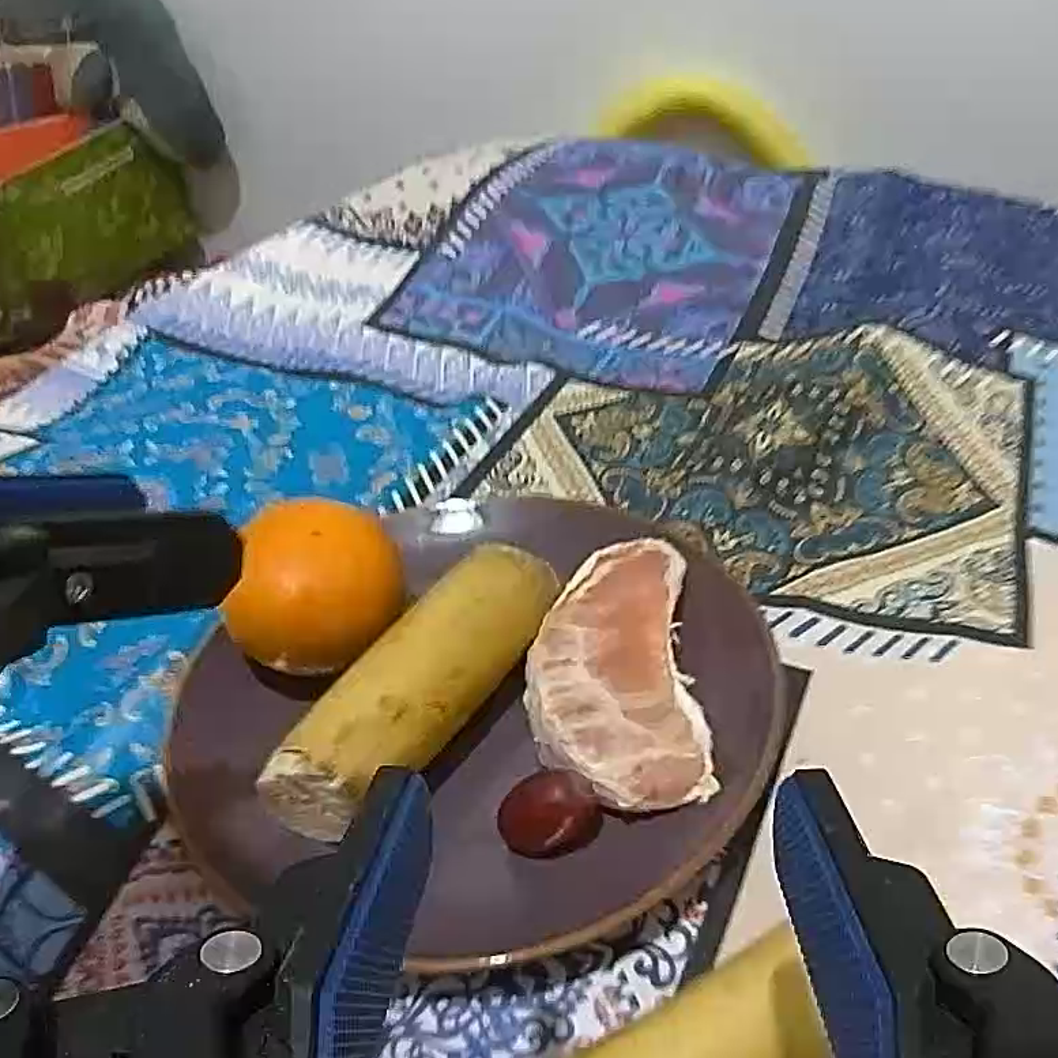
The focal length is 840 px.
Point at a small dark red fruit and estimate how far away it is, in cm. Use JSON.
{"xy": [549, 813], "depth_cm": 21.3}
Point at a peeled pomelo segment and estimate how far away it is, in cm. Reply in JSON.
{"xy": [609, 703], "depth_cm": 23.3}
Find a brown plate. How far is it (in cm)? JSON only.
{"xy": [496, 906], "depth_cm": 20.6}
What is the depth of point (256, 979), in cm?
7.2
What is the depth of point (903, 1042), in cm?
6.6
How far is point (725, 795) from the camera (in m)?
0.22
